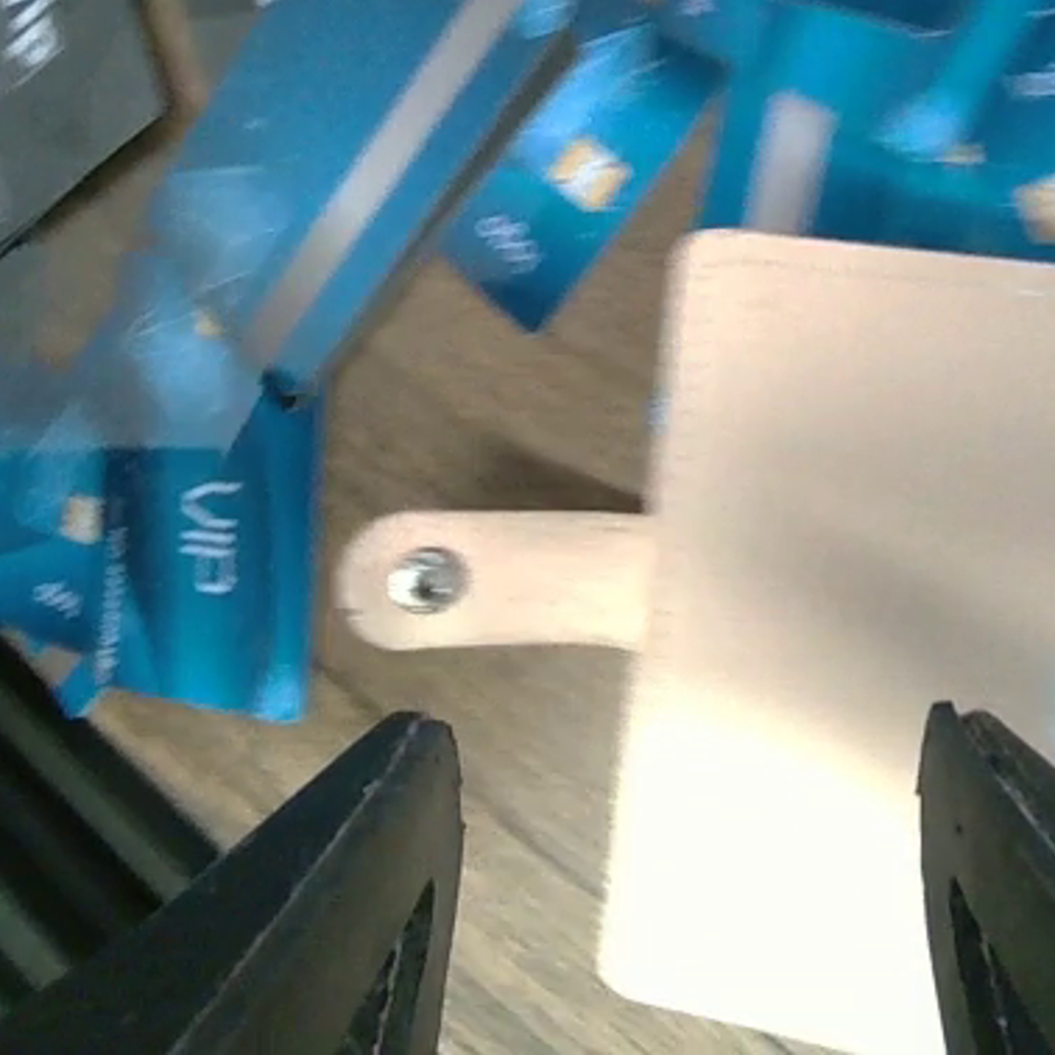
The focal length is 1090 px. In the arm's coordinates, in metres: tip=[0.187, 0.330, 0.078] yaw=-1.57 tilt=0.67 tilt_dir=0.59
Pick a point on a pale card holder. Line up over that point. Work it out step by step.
Pale card holder: pixel (888, 526)
Where the gripper would land: (831, 695)
Offset right in the image ≈ 0.007 m
Offset up in the image ≈ 0.021 m
Image right, in the arm's axes = (cos(yaw), sin(yaw)) = (cos(-1.57), sin(-1.57)) = (0.001, -1.000)
Image up, in the arm's axes = (-sin(yaw), cos(yaw)) = (1.000, 0.001)
Move = offset right * image right + offset up * image up = 0.007 * (0.001, -1.000) + 0.021 * (1.000, 0.001) = (0.021, -0.007) m
New position = tip + move = (0.187, 0.330) + (0.021, -0.007) = (0.208, 0.323) m
Length of the move = sqrt(0.021^2 + (-0.007)^2) = 0.022 m
Lined up to begin with (within 0.02 m)? 0.022 >= 0.02, so no
